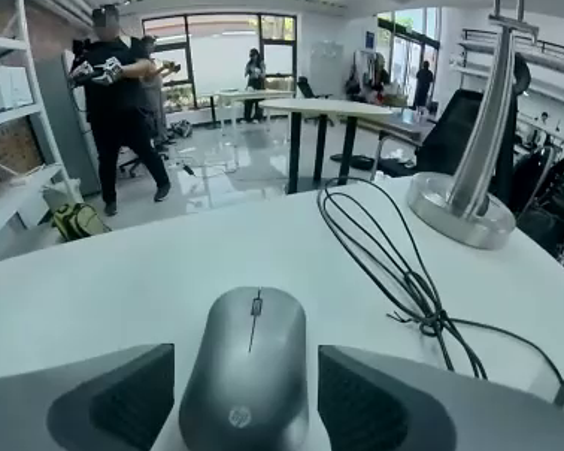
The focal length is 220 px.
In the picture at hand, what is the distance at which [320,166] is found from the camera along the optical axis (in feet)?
7.011

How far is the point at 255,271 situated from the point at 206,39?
5183 mm

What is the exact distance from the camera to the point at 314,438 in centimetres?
10.4

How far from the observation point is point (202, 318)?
0.150 meters

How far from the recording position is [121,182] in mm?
2247

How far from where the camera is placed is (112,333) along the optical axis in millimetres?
128

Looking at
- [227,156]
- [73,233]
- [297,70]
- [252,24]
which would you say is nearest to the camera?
[73,233]

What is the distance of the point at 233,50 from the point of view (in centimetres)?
390.2

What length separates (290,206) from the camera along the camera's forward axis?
273mm

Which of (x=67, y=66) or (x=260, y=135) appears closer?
(x=67, y=66)

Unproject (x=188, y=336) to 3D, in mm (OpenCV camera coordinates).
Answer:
(-62, 77, 137)

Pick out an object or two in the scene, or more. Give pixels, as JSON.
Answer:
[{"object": "mouse", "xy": [246, 372]}]

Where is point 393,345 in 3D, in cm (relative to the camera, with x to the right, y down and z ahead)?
(7.8, 8.0, 14.0)

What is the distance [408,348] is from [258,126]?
4.685m

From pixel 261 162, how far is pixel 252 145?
28.20 inches

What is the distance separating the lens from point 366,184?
0.336 meters

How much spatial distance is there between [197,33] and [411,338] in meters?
5.261

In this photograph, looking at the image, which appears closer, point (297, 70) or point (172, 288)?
point (172, 288)
